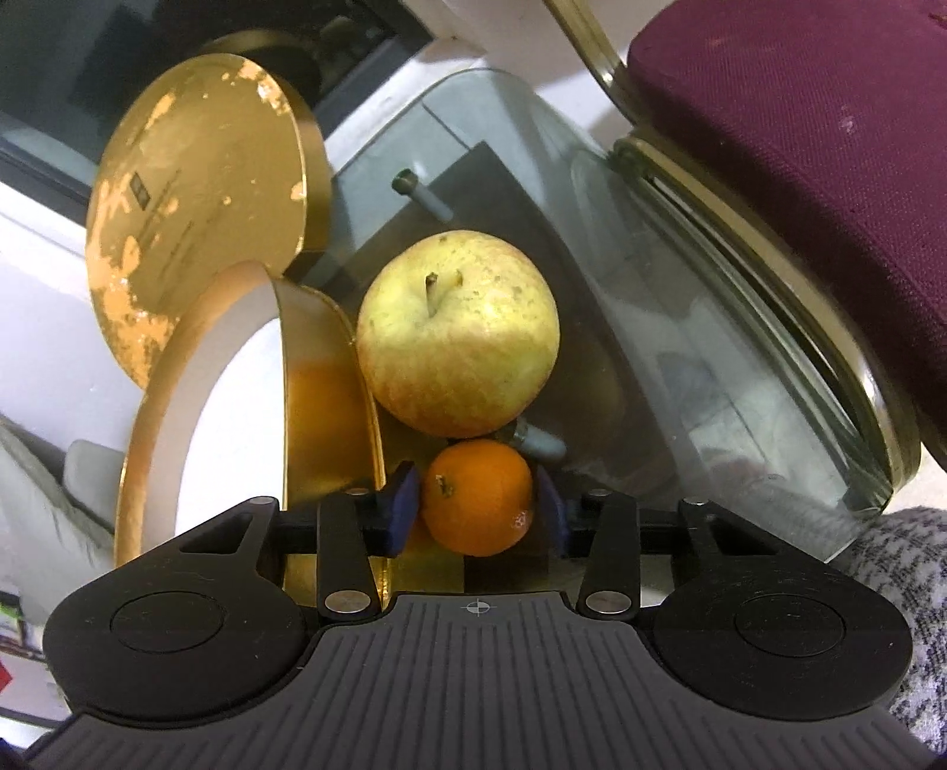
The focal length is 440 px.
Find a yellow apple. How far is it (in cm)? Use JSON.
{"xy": [458, 321], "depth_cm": 13.4}
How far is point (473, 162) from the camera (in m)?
0.338
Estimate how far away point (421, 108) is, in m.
0.388
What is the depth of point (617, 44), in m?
0.261
